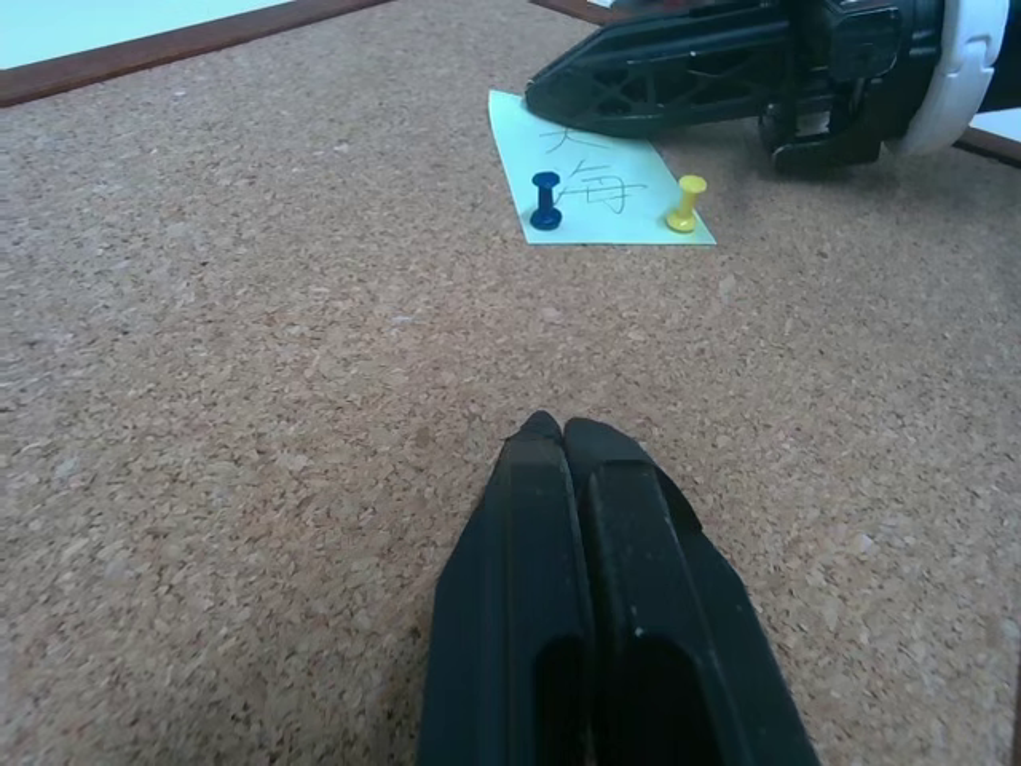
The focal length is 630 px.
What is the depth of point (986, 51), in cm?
15.2
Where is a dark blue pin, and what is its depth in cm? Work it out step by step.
Location: (547, 216)
Edge pixels: (545, 173), (545, 230)
Apparent size = 230 − 173 = 57 px
Real size ≈ 1.4 cm
Distance = focal length × real size ÷ apparent size = 630 × 1.4 ÷ 57 = 15.5 cm
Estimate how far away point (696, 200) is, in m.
0.162
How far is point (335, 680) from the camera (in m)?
0.083
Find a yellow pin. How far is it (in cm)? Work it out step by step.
Location: (681, 219)
Edge pixels: (678, 230), (696, 175)
Apparent size = √((696 − 678)² + (230 − 175)²) = 58 px
Real size ≈ 1.4 cm
Distance = focal length × real size ÷ apparent size = 630 × 1.4 ÷ 58 = 15.2 cm
